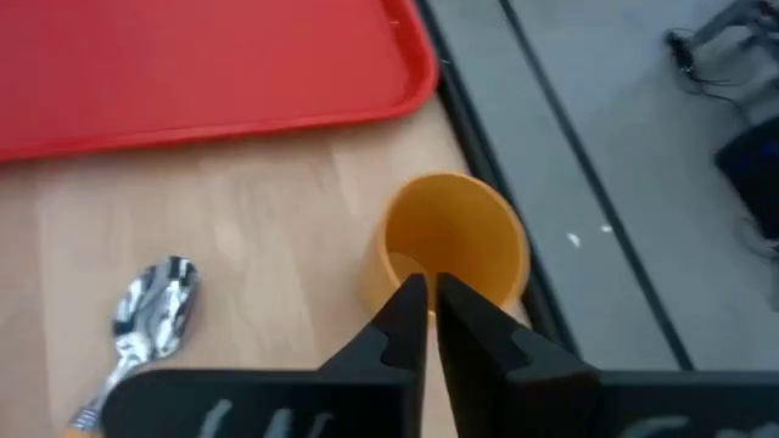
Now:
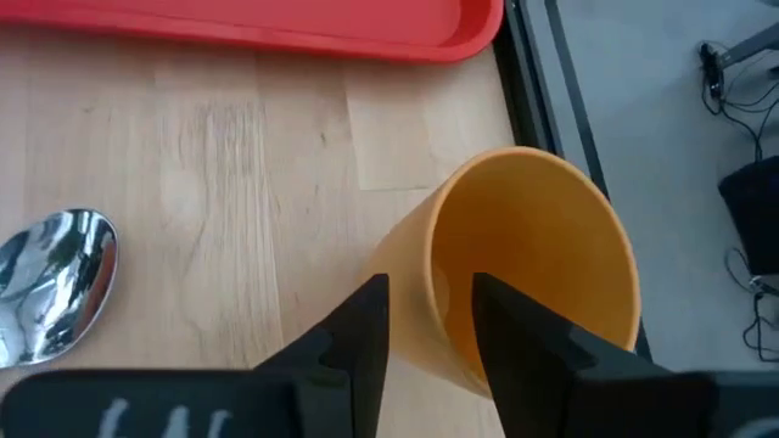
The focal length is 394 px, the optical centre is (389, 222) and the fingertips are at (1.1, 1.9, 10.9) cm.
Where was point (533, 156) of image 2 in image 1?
[445, 177]
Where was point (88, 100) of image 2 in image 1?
[163, 189]
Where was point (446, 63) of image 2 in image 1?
[400, 116]
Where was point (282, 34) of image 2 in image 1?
[278, 121]
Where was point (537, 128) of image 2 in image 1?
[476, 152]
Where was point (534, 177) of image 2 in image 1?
[452, 189]
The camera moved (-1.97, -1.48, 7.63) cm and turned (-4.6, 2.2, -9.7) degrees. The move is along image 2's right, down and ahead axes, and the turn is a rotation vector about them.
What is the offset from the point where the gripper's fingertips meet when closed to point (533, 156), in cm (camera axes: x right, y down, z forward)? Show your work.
Same point in image 1: (445, 177)
Lens distortion: small
With the camera's turn undone = (445, 177) rotated by (4.6, -2.2, 9.7) degrees = (440, 154)
Shift in x = 440 - 533 = -93 px
Pixels from centre = 440 - 389 = 51 px
Depth = (focal length · move right - pixels from centre · move ahead) / shift = (394 · (-1.97) - 51 · 7.63) / (-93) = (-776.18 - 389.13) / (-93) = -1165.31 / (-93) = 12.5 cm
Right of the camera = (x - centre x) · depth / focal length = (533 - 389) · 12.5 / 394 = 4.6 cm
Down from the camera = (y - centre y) · depth / focal length = (156 - 222) · 12.5 / 394 = -2.1 cm
Offset = (right, down, depth) - fingertips = (4.6, -2.1, 12.5) - (1.1, 1.9, 10.9) = (3.5, -4.0, 1.6) cm
If I closed now, would that point be between the fingertips? no
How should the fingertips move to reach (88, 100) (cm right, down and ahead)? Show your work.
Same point in image 1: (163, 189)
Lens distortion: small
With the camera's turn undone = (163, 189) rotated by (4.6, -2.2, 9.7) degrees = (151, 115)
Shift in x = 151 - 88 = 63 px
Pixels from centre = 151 - 389 = -238 px
Depth = (focal length · move right - pixels from centre · move ahead) / shift = (394 · (-1.97) - (-238) · 7.63) / 63 = (-776.18 - (-1815.94)) / 63 = 1039.76 / 63 = 16.5 cm
Right of the camera ≈ -12.8 cm
Down from the camera ≈ -5.2 cm
Offset = (right, down, depth) - fingertips = (-12.8, -5.2, 16.5) - (1.1, 1.9, 10.9) = (-13.9, -7.1, 5.6) cm
If I closed now, would that point be between the fingertips? no
